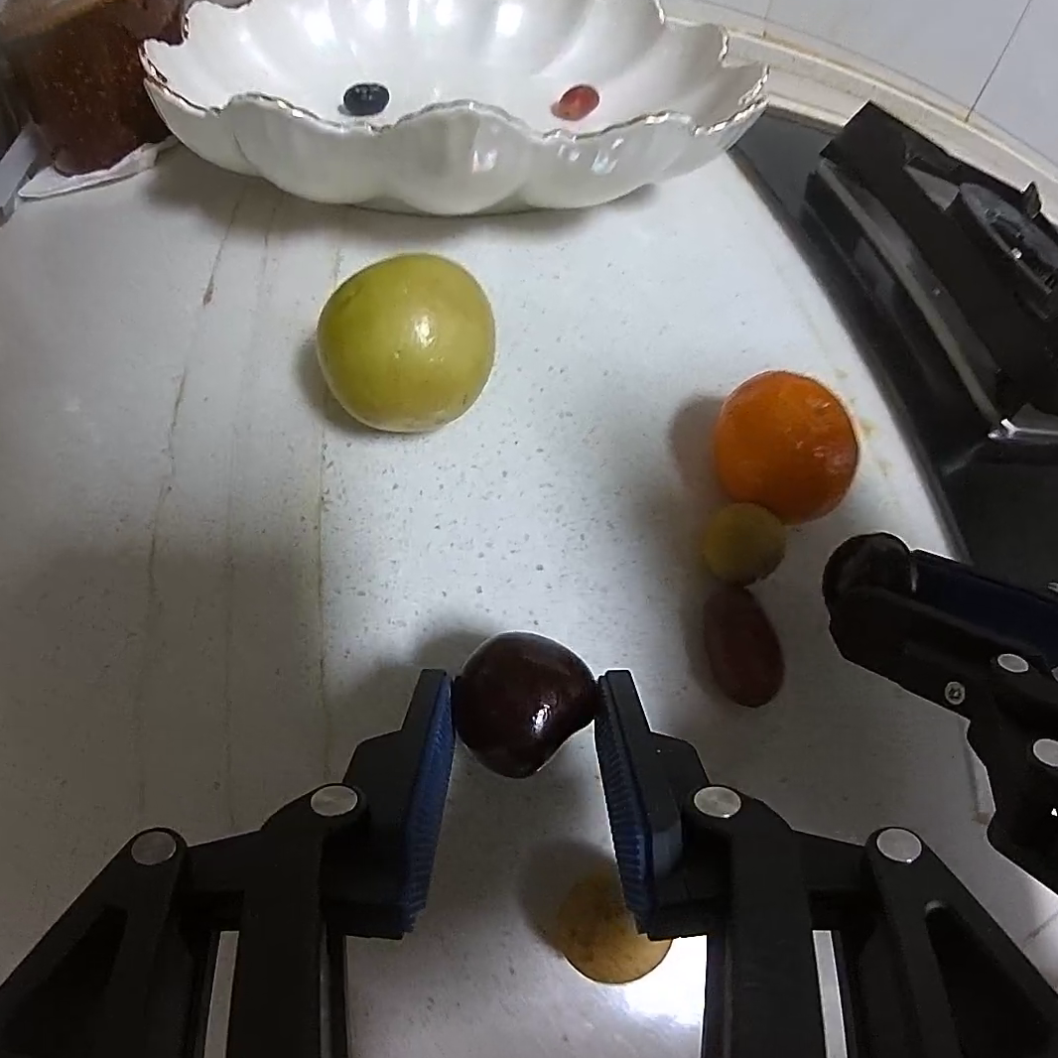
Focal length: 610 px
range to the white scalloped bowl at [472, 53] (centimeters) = 29
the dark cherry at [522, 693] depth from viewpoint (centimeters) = 11
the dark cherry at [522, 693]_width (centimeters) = 3
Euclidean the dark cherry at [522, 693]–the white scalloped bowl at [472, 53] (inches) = 14
